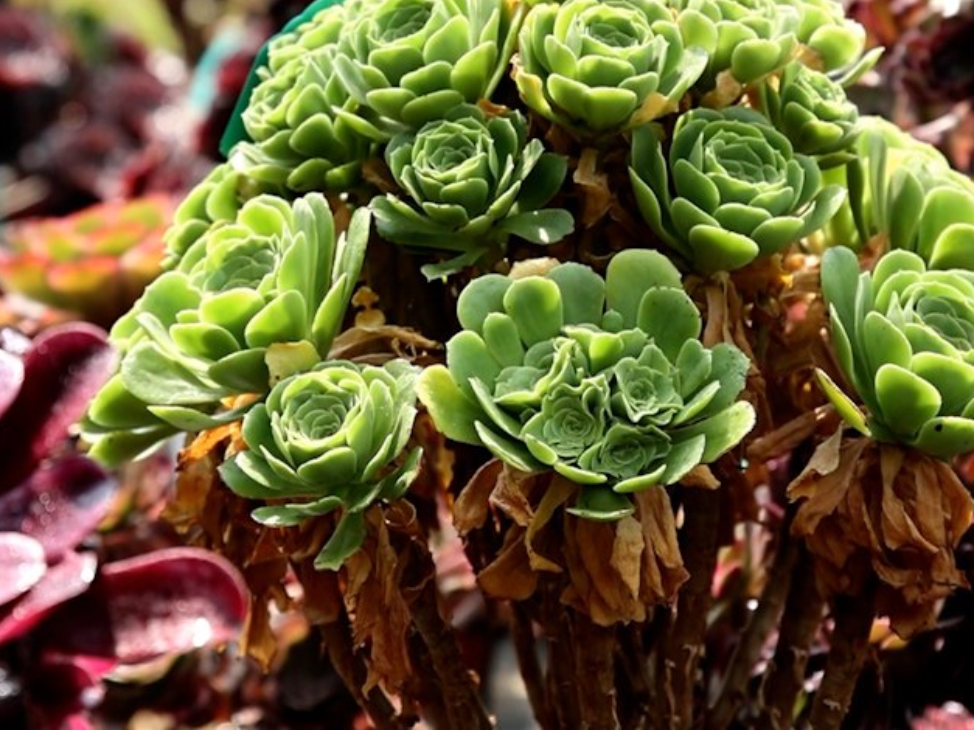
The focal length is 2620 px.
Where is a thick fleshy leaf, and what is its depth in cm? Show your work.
Pixel: (151, 609)
Edges: (38, 637), (244, 587)
Apparent size = √((244 - 38)² + (637 - 587)²) = 212 px
Actual size ≈ 4.5 cm
Distance = focal length · actual size / apparent size = 2620 · 4.5 / 212 = 55.6 cm
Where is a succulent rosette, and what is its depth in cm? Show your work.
Pixel: (589, 381)
Edges: (445, 356), (752, 409)
Apparent size = √((752 - 445)² + (409 - 356)²) = 312 px
Actual size ≈ 6.1 cm
Distance = focal length · actual size / apparent size = 2620 · 6.1 / 312 = 51.2 cm
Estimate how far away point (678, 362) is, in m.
0.517
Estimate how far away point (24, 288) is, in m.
0.750
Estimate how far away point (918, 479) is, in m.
0.526
